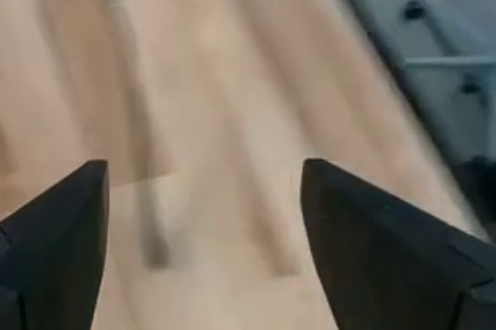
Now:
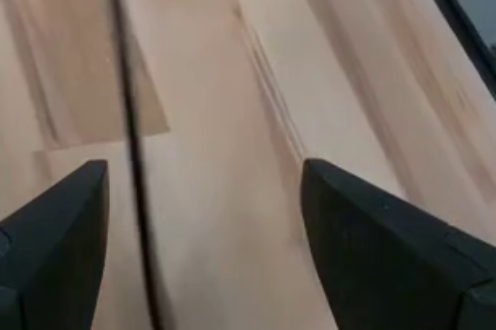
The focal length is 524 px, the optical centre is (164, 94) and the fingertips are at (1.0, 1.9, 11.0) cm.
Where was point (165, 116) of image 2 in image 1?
[169, 163]
